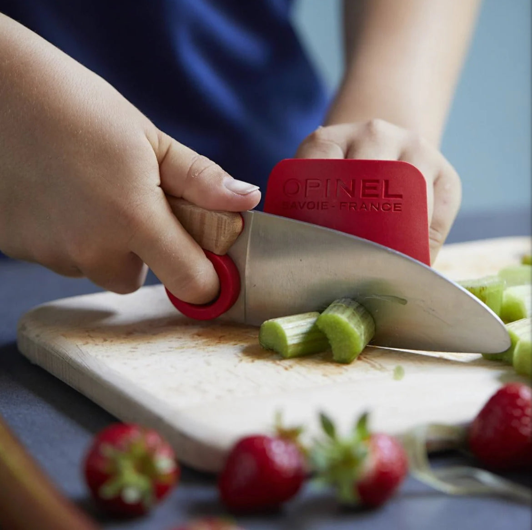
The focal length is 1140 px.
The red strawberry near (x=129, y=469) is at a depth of 31.3 cm.
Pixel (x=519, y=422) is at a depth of 33.6 cm.
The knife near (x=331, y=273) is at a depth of 42.8 cm.
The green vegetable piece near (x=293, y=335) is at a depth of 41.0 cm.
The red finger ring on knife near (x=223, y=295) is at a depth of 44.6 cm.
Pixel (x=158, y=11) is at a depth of 57.5 cm.
